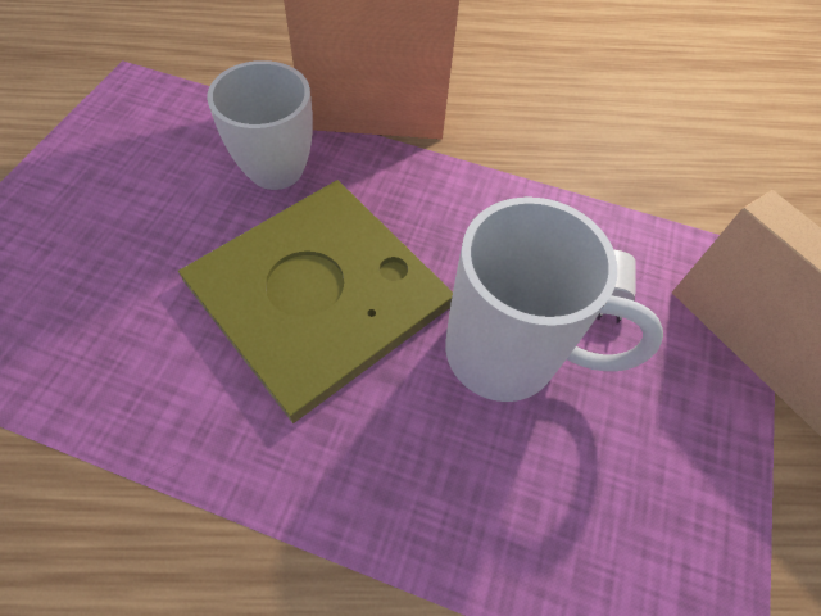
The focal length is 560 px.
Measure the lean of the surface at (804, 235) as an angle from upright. 90 degrees
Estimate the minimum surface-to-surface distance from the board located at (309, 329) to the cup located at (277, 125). 0.8 inches
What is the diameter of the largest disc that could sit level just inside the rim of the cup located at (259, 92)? 2.4 inches
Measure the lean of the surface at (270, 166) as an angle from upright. 10 degrees
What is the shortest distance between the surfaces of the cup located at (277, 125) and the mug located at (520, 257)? 6.0 inches
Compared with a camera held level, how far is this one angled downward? 59 degrees
